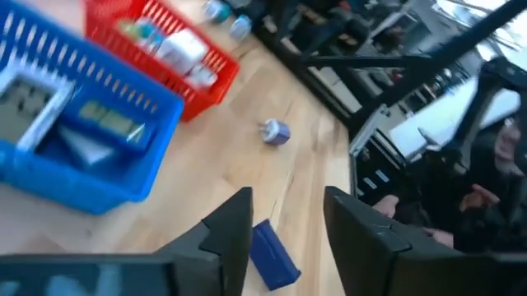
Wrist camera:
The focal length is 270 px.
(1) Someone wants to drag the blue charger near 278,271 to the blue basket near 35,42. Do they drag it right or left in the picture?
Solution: left
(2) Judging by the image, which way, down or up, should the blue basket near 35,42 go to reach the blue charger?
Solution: down
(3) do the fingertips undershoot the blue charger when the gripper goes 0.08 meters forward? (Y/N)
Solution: Y.
